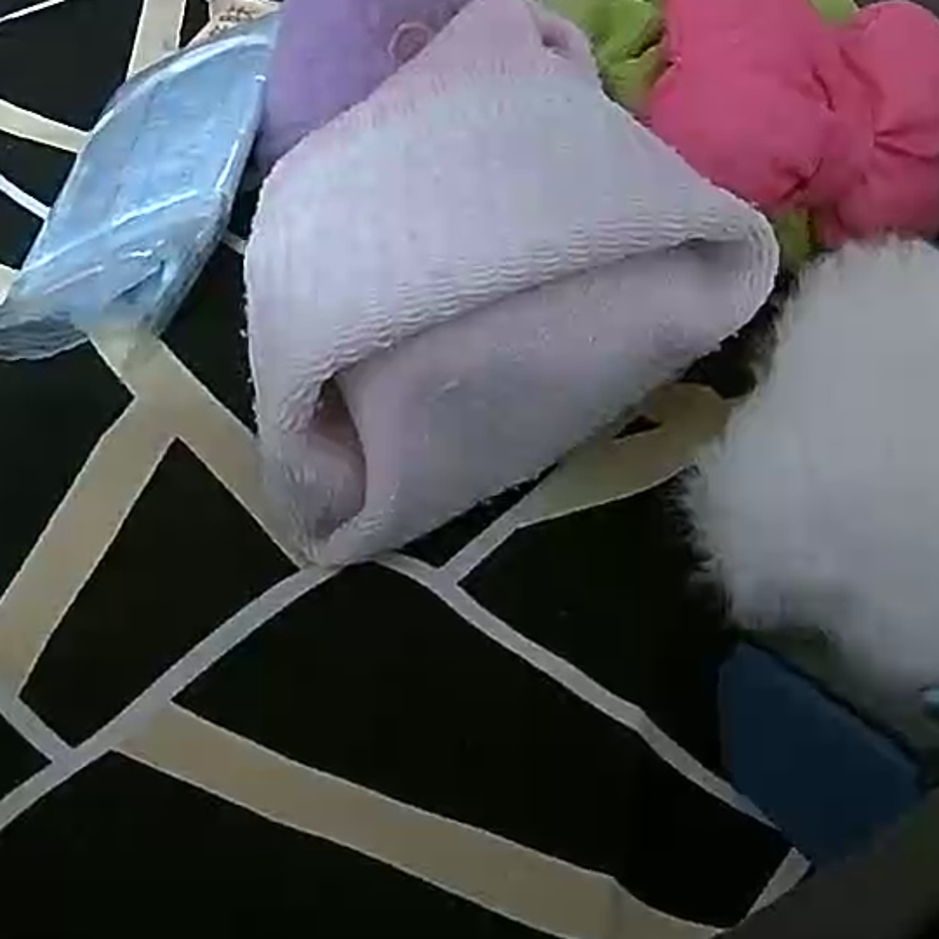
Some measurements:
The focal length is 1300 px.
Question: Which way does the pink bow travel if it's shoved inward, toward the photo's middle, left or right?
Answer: Left

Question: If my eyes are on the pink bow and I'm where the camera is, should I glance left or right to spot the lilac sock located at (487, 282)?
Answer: Left

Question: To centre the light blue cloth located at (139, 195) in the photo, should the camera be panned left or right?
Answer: Left

